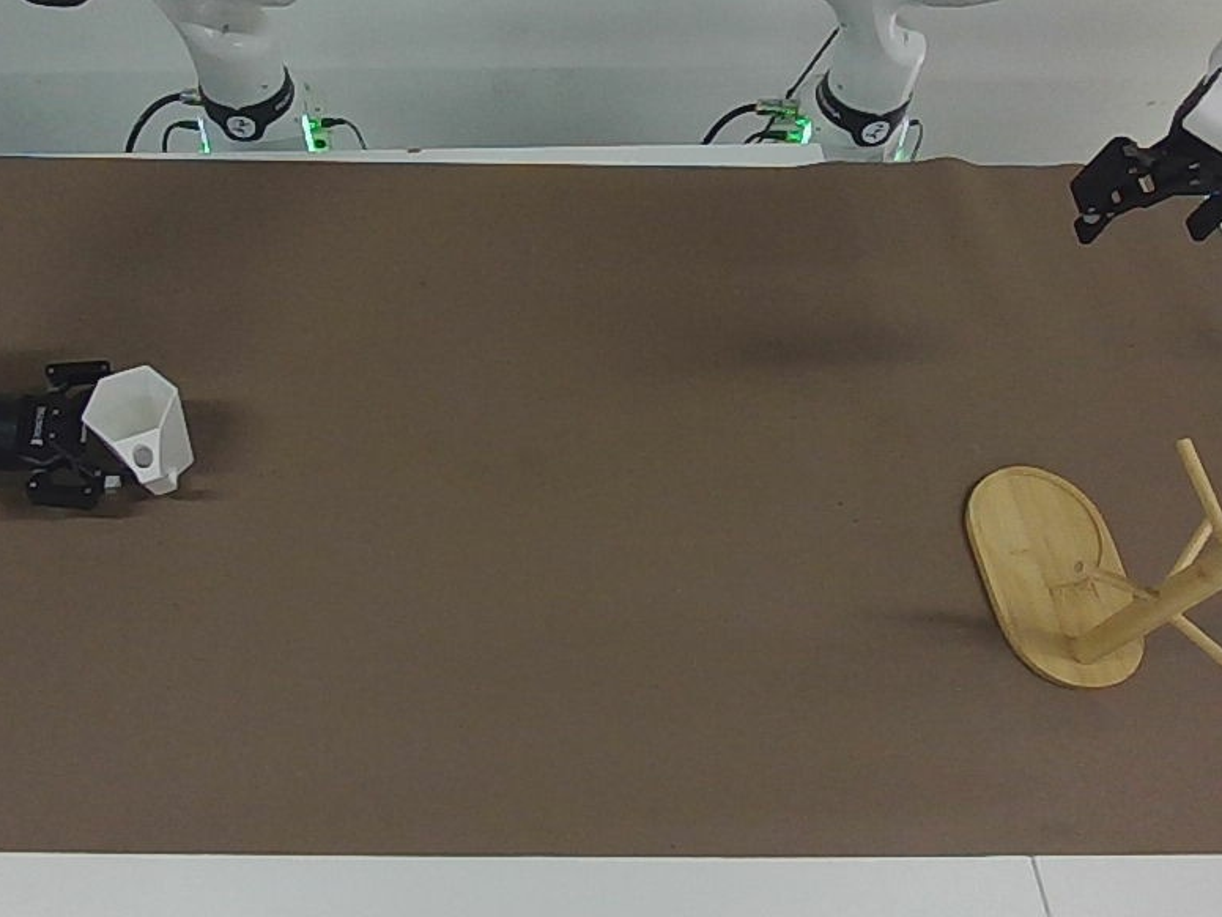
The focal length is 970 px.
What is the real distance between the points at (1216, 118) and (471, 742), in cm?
71.1
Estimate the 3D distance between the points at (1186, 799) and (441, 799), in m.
0.626
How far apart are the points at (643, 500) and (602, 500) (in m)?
0.041
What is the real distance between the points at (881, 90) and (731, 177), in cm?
22.3
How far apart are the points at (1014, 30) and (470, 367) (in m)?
1.402
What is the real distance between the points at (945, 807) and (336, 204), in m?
0.909
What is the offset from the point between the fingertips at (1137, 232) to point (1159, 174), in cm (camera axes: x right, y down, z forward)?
-3.6, -3.1, -8.4
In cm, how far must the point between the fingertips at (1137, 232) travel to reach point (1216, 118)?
20.7
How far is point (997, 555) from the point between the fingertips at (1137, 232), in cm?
33.1
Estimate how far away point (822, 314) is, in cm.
111.4
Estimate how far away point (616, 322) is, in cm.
110.2
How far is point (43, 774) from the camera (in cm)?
81.1
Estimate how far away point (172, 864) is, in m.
0.773
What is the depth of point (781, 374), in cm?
106.6
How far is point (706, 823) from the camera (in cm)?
79.5
